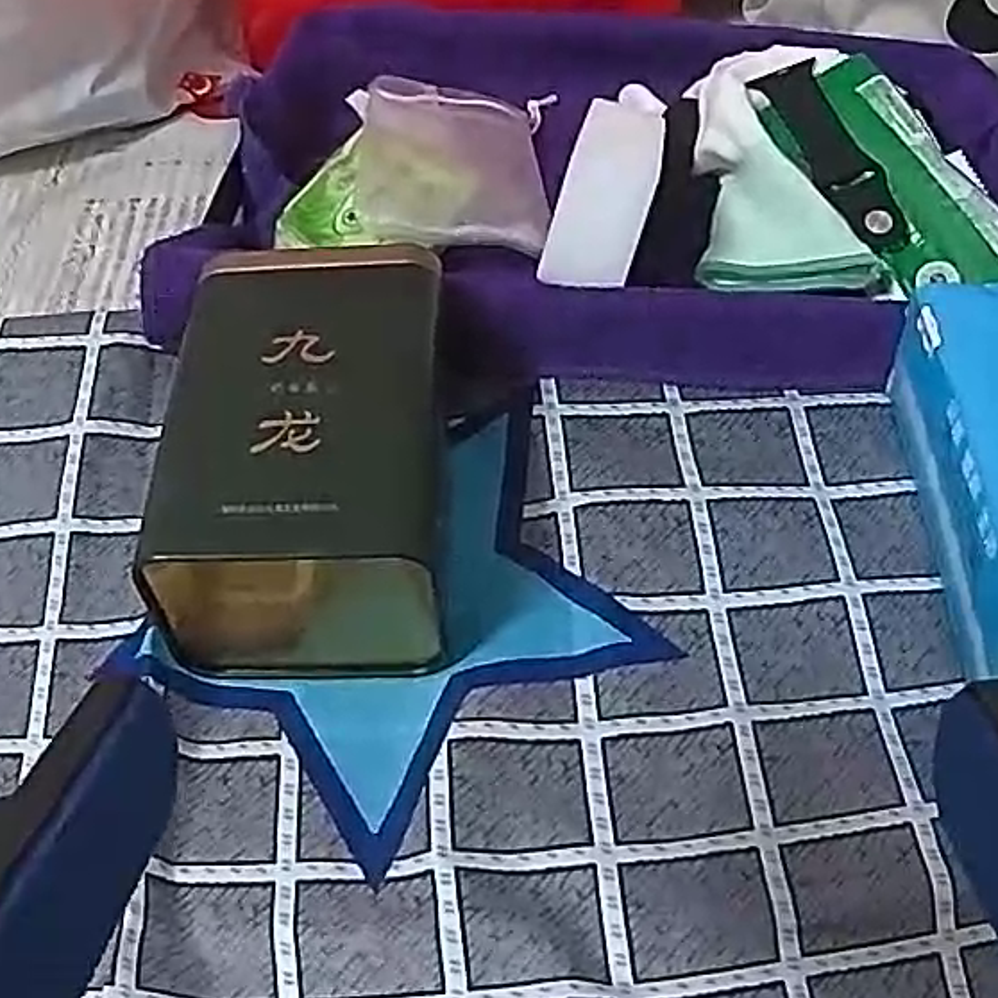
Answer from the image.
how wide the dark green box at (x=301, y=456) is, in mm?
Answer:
Just about 78 millimetres.
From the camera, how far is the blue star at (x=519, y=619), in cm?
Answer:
Close to 32.4 centimetres.
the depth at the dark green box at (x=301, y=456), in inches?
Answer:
The dark green box at (x=301, y=456) sits about 11.3 inches away.
